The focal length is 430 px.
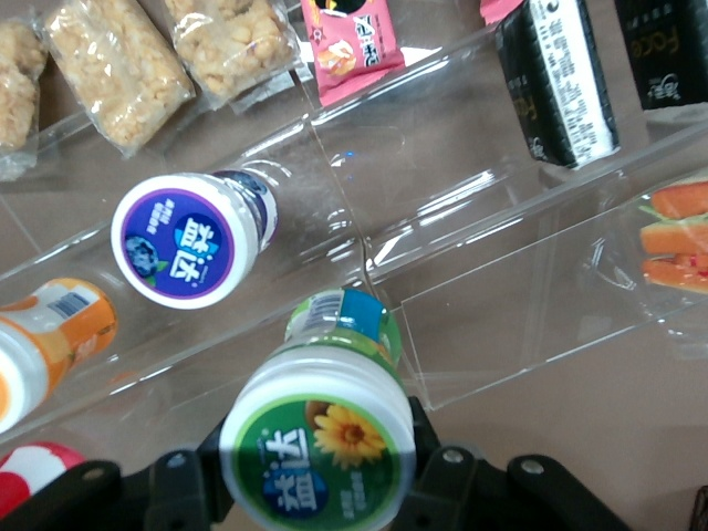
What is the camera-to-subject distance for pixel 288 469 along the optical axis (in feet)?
0.377

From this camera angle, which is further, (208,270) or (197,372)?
(197,372)

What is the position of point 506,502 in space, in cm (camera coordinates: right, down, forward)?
(3.3, 5.3, 9.4)

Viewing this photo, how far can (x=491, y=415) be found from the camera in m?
0.381

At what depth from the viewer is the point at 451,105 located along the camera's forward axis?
31.6 cm

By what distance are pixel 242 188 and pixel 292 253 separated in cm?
14.5

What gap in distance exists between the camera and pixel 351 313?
0.550ft

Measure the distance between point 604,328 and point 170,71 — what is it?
0.382 m

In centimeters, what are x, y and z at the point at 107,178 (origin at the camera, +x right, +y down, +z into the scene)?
(-19.6, -6.9, 33.1)

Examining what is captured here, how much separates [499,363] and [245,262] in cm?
27.3

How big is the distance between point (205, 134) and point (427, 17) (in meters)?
0.184

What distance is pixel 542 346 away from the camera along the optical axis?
0.364m

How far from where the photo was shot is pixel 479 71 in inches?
12.20

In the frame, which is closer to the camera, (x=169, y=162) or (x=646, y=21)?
(x=646, y=21)

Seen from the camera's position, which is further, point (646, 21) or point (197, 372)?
point (197, 372)

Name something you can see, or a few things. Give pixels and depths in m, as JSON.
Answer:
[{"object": "green gum", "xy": [319, 448], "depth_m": 0.113}]

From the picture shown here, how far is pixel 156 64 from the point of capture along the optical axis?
0.263 m

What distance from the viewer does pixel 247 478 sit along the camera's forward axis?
116mm
